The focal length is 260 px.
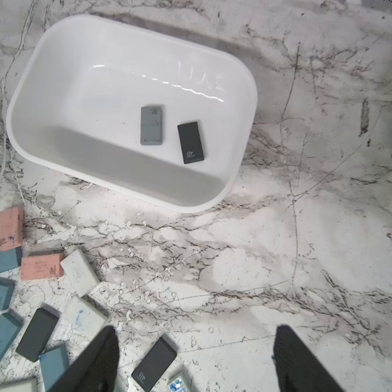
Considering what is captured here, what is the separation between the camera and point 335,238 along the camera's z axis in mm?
297

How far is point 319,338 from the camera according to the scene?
279mm

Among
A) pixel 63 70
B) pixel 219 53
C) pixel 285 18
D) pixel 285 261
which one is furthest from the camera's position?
pixel 285 18

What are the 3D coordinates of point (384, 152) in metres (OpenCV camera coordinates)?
(0.230, -0.049, 0.314)

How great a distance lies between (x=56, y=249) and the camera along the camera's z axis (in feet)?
1.017

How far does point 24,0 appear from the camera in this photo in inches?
15.08

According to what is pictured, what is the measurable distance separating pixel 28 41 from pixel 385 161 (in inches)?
19.61

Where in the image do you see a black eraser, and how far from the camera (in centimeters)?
(191,142), 31.4 centimeters

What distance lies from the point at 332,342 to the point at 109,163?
1.046 ft

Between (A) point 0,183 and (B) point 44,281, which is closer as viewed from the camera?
(B) point 44,281

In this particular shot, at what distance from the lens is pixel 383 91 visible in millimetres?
327

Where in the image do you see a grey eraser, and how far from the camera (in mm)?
[151,125], 320 mm

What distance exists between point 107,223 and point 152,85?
0.569 ft

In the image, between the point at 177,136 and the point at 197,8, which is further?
the point at 197,8

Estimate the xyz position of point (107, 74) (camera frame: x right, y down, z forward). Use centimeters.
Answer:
(-11.6, -15.0, 34.4)

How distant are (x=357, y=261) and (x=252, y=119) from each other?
0.630 feet

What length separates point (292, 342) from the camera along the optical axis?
0.271ft

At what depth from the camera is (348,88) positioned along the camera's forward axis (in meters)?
0.330

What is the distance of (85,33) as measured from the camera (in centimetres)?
30.3

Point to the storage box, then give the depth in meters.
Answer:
(85,103), 0.344 meters
